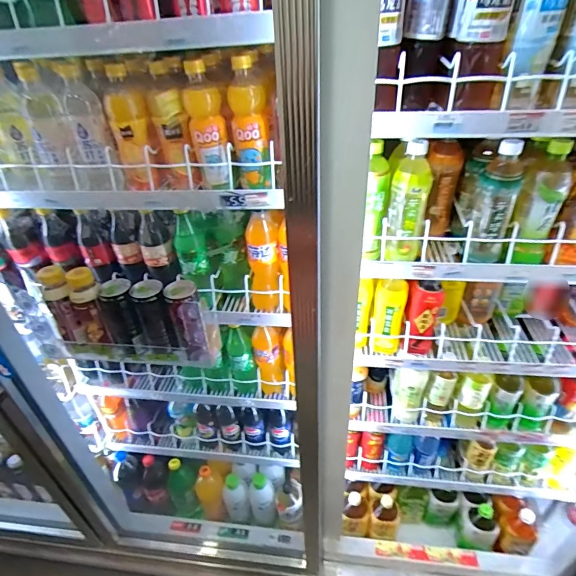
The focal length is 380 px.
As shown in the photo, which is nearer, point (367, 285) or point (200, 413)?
point (367, 285)

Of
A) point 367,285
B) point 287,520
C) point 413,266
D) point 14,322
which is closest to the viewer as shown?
point 413,266

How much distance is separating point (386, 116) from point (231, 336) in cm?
59.5

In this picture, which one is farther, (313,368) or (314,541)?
(314,541)

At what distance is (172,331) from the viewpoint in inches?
27.93

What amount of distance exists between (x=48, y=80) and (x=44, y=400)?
892 mm

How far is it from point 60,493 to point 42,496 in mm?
74

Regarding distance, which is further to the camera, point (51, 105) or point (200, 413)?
point (200, 413)

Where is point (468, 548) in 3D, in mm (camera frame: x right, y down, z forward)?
(546, 790, 1163)

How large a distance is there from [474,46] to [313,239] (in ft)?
1.193

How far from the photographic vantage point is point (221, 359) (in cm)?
97.0

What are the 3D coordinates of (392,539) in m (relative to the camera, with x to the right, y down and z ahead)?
(0.324, 0.781, 1.193)

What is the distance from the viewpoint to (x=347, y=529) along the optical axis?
1.187m

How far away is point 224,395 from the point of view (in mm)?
1039

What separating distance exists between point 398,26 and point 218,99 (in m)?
0.286

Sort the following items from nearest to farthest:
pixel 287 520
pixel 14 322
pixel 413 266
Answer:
1. pixel 413 266
2. pixel 14 322
3. pixel 287 520

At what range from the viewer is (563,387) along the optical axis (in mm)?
882

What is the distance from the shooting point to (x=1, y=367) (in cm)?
75.6

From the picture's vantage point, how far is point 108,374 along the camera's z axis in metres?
1.070

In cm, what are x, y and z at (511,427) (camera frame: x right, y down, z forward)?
(55.7, 34.9, 95.7)

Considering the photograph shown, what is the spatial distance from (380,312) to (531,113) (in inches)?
16.73

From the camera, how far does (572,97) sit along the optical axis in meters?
0.552

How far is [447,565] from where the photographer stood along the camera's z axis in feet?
3.739
